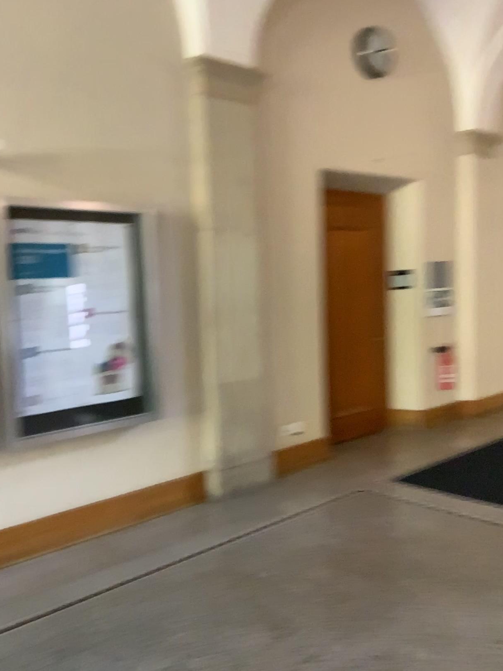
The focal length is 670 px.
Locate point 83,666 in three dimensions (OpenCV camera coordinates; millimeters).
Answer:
(-736, 1455, 2905)

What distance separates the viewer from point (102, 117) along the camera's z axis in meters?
4.53

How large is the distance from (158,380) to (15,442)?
3.83ft

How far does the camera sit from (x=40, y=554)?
4175 millimetres

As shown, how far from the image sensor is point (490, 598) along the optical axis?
11.1ft

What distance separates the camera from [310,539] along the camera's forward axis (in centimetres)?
425

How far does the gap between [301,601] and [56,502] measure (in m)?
1.80

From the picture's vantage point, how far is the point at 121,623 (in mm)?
3271

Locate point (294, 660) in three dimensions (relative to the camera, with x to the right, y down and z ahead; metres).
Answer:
(0.19, 1.42, 2.89)

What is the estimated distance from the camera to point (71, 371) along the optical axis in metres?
4.33

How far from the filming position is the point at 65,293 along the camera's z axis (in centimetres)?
428

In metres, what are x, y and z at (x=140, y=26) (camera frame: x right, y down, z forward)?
(-0.79, -2.17, 4.69)

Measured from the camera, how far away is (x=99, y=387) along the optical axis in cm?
448

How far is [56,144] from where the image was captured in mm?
4279

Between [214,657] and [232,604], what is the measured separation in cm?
48

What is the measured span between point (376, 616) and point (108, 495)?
2125 millimetres

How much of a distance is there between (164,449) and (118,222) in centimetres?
170

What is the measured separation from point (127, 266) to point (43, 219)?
0.69 metres
